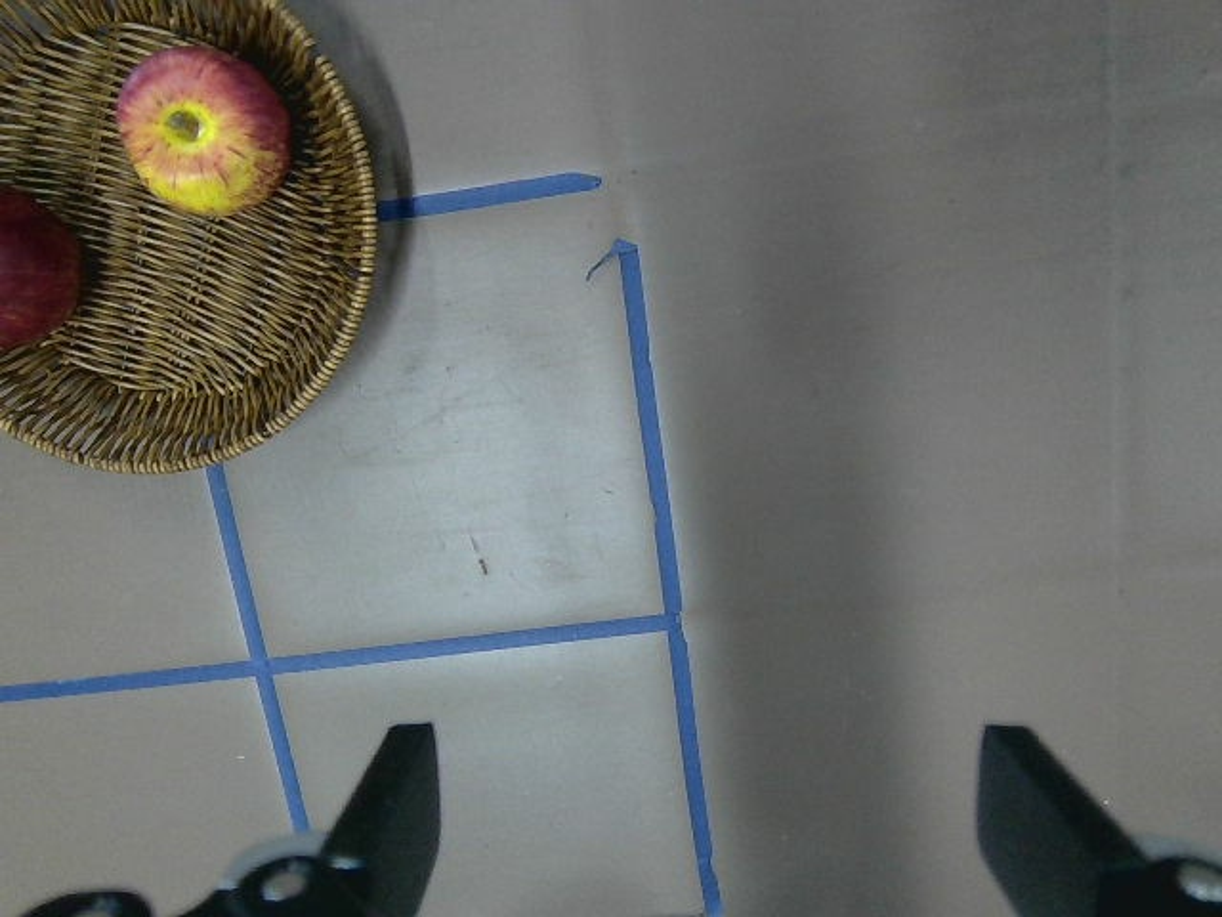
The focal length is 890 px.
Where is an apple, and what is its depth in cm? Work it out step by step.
Pixel: (201, 115)
Endpoints: (130, 156), (279, 101)
Span in the image = √((279 - 130)² + (156 - 101)²) = 159 px
True span ≈ 6.6 cm
Distance from the camera = focal length · true span / span in the image = 890 · 6.6 / 159 = 36.9 cm
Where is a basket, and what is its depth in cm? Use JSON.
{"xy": [214, 325], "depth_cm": 44.5}
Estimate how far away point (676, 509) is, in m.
0.464
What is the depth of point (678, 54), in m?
0.412
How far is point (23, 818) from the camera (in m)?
0.524
